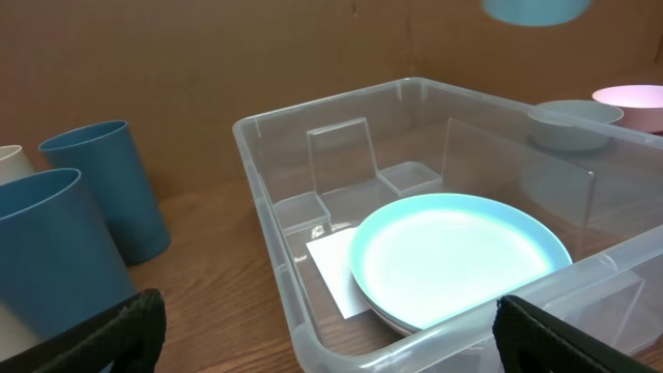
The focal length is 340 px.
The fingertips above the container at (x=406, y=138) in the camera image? no
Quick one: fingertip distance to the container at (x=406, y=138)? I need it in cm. 44.8
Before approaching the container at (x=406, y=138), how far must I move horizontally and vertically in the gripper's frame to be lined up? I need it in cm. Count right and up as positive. (11.2, -8.7)
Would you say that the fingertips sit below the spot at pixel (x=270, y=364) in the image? no
